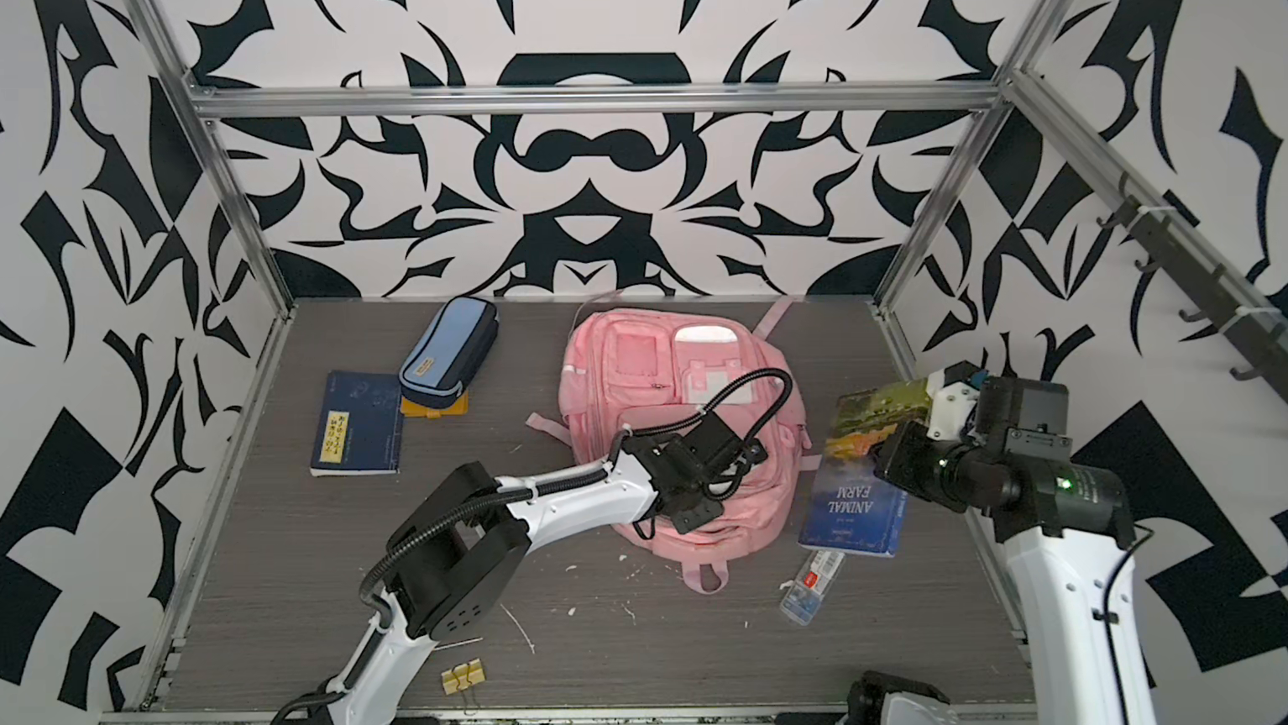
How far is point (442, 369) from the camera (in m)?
1.063
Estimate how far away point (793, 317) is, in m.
1.233
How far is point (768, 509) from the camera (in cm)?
88.9
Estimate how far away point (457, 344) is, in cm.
110.6
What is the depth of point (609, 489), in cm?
61.1
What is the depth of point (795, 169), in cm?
108.2
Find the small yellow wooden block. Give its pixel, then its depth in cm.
(456, 679), 78.8 cm
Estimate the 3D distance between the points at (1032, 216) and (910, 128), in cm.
22.9
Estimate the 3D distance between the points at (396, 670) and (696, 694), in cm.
41.5
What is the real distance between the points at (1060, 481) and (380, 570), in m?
0.507
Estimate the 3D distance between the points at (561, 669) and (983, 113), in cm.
101.8
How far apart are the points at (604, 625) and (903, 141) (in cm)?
89.4
